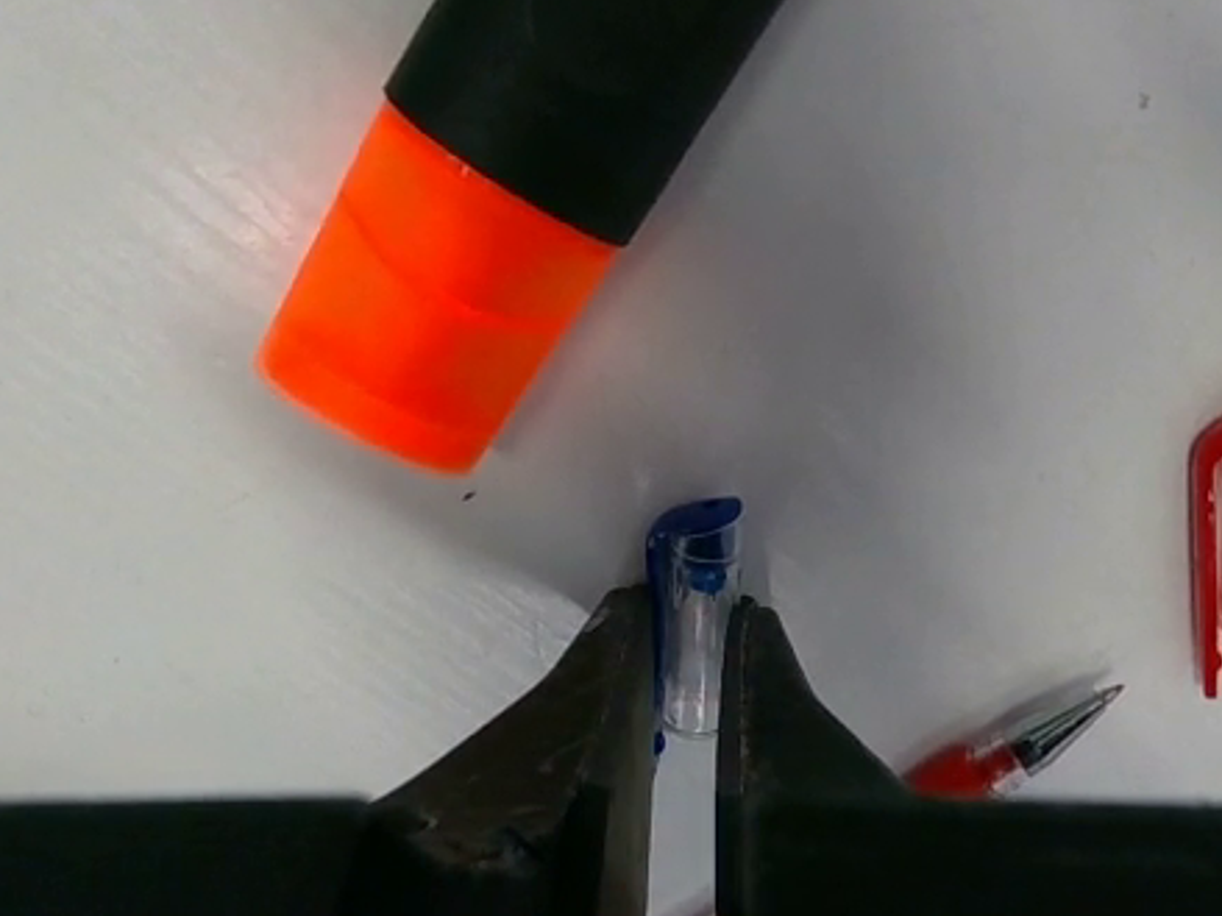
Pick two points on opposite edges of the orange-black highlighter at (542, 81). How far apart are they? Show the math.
Actual span ≈ 2.6 cm
Edges: (429, 10), (676, 166)
Span in pixels = √((676 - 429)² + (166 - 10)²) = 292 px
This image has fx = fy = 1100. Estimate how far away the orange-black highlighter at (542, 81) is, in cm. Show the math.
Depth = focal length × actual span / span in pixels = 1100 × 2.6 / 292 = 9.8 cm
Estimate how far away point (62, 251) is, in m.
0.117
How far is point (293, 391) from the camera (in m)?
0.112
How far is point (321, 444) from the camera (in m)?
0.132
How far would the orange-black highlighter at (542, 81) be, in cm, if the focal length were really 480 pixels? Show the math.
Depth = focal length × actual span / span in pixels = 480 × 2.6 / 292 = 4.3 cm
